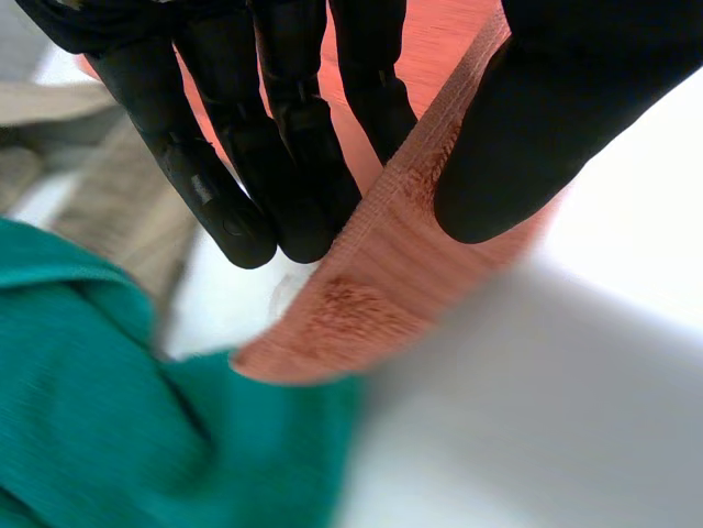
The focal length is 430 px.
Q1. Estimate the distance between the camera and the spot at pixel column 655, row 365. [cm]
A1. 18.8 centimetres

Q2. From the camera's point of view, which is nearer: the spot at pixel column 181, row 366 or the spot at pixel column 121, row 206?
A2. The spot at pixel column 181, row 366

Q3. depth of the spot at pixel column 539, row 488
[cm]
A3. 18.7 centimetres

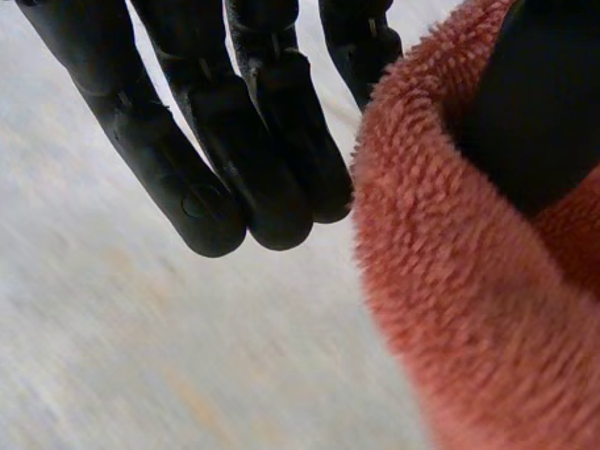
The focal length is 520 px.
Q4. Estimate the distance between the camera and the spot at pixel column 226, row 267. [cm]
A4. 56.7 centimetres

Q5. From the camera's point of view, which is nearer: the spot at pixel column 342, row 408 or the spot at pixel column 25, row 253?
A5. The spot at pixel column 342, row 408

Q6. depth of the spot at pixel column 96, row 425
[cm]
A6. 52.9 centimetres

